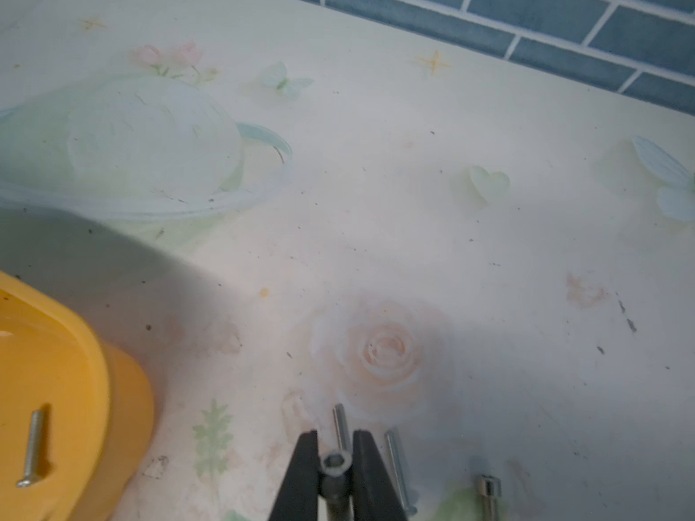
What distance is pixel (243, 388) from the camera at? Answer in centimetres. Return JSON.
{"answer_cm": 17.3}
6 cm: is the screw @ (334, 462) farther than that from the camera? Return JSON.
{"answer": true}
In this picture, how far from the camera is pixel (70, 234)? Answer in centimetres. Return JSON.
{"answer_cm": 19.8}
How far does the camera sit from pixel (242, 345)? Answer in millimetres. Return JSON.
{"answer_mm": 183}
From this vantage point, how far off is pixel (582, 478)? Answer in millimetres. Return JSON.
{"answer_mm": 179}
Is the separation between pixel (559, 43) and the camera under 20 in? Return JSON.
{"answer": true}
